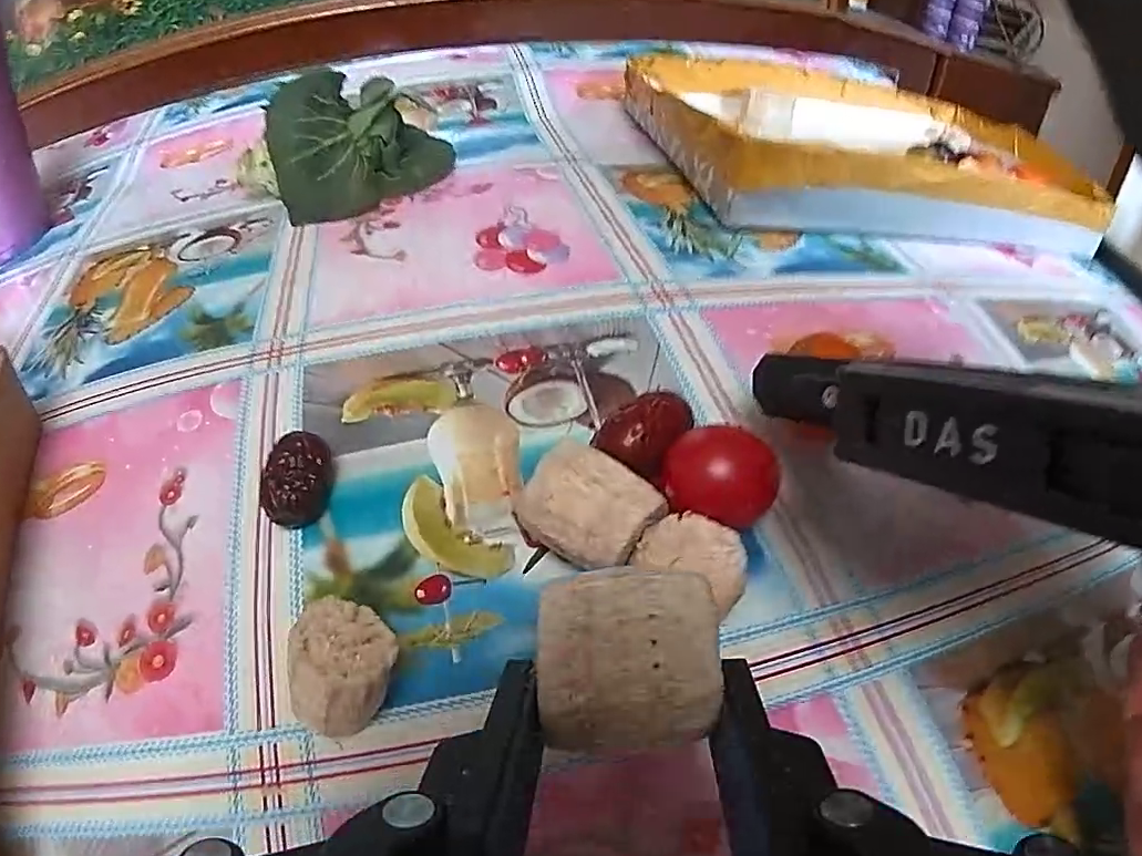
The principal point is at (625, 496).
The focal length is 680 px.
Q: Camera-frame coordinates of the dark date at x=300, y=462 (x right, y down, z forward), in centimeters?
A: [-8.9, -1.0, 17.1]
